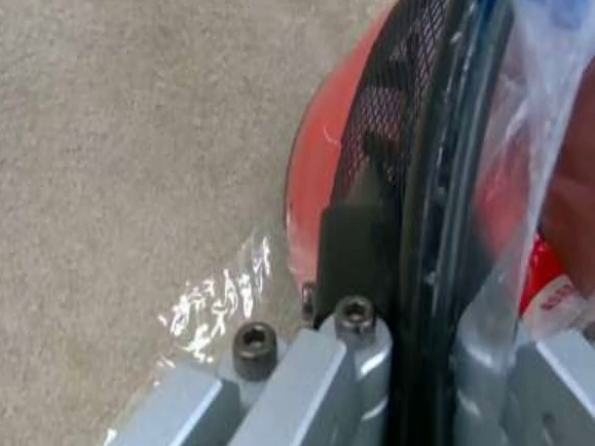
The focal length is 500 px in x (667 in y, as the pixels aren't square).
**If I'm looking through this camera, how far away is the spot at (260, 257)? (Unit: cm) Return JSON.**
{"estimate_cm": 38.7}

**Give me the depth of the spot at (253, 125). (Unit: cm) Return JSON.**
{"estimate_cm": 39.5}

**Which of these two is further from the camera: the spot at (270, 202), the spot at (396, 135)? Return JSON.**
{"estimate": "spot at (270, 202)"}

**The spot at (77, 70) is less than 20 centimeters from camera, true? Return JSON.**
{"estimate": false}

**Say the depth of the spot at (206, 344). (Unit: cm) Return JSON.**
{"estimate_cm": 37.4}

**Give the depth of the spot at (74, 328) relative to the camera. (Unit: cm) Return JSON.**
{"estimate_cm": 35.5}

